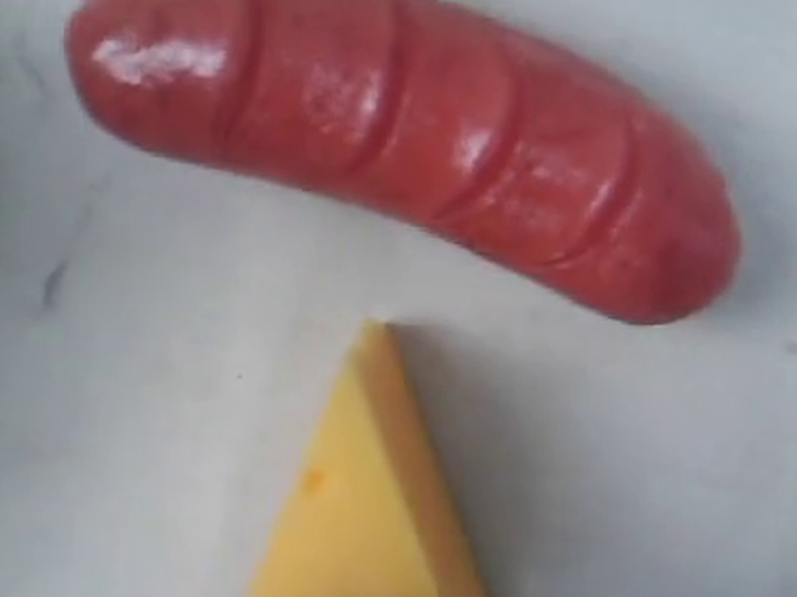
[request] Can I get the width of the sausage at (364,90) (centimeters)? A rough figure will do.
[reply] About 3 cm.
